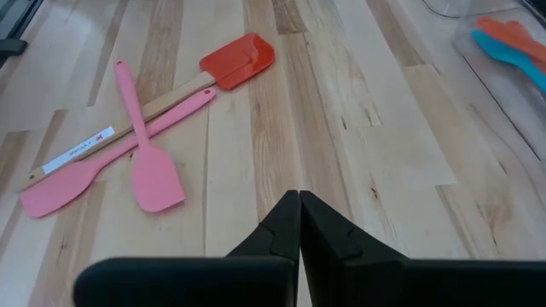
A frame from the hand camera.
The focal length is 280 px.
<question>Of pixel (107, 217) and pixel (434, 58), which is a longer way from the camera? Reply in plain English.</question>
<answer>Of pixel (107, 217) and pixel (434, 58), the camera is farther from pixel (434, 58).</answer>
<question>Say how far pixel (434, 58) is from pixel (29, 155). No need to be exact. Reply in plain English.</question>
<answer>A straight line from pixel (434, 58) to pixel (29, 155) would be 45 cm long.</answer>
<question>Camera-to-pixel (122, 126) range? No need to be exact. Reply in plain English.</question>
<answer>The depth of pixel (122, 126) is 28 cm.</answer>
